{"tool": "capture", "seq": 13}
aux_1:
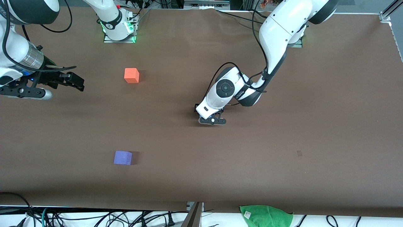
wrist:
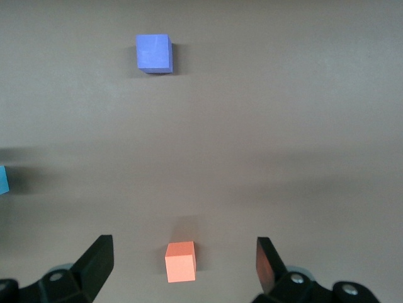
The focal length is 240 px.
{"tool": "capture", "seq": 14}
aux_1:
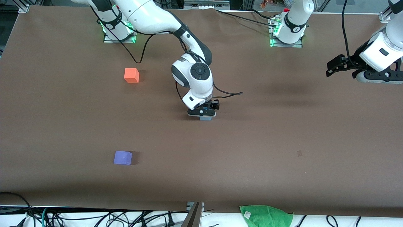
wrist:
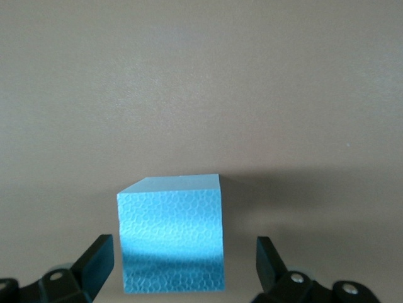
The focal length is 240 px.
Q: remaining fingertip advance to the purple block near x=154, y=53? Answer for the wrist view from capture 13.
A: Around 31.7 centimetres to go.
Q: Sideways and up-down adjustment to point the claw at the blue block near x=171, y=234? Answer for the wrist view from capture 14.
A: Move 0.7 centimetres left and 1.8 centimetres up to align with the blue block near x=171, y=234.
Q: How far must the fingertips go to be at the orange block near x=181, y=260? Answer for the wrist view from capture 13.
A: I estimate 41.1 centimetres.
